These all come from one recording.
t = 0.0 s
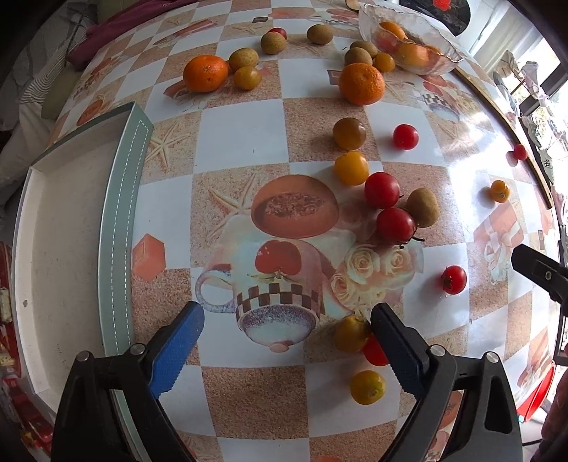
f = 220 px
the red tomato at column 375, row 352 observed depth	10.4 cm
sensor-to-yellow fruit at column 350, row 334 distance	10.7 cm
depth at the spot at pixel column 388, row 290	12.2 cm
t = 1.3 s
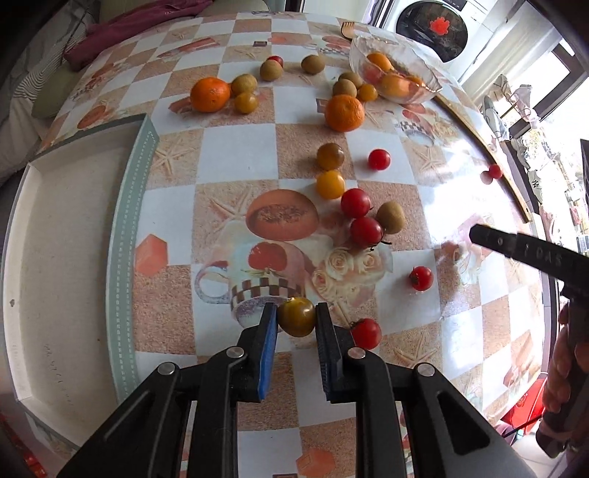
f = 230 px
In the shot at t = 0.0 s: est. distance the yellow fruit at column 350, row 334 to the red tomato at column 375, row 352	1.9 cm
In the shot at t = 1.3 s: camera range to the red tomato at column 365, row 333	13.6 cm
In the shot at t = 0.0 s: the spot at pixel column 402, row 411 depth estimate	10.7 cm
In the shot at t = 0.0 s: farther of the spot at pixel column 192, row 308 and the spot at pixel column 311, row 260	The spot at pixel column 311, row 260
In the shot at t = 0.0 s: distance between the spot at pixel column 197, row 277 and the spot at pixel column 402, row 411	17.3 cm
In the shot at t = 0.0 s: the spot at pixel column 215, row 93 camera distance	14.9 cm
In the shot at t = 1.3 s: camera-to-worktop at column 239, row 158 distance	17.0 cm
